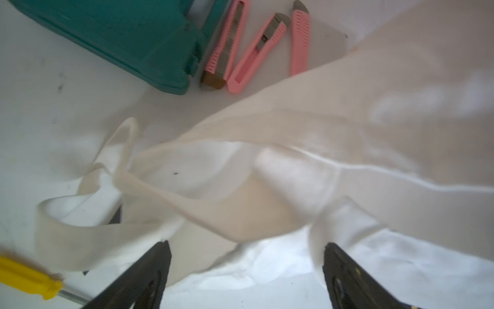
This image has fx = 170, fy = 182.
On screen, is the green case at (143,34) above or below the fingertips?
Above

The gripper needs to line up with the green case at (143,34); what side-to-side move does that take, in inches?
Left by 4in

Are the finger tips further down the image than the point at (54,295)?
No

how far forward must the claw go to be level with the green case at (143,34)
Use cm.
15cm

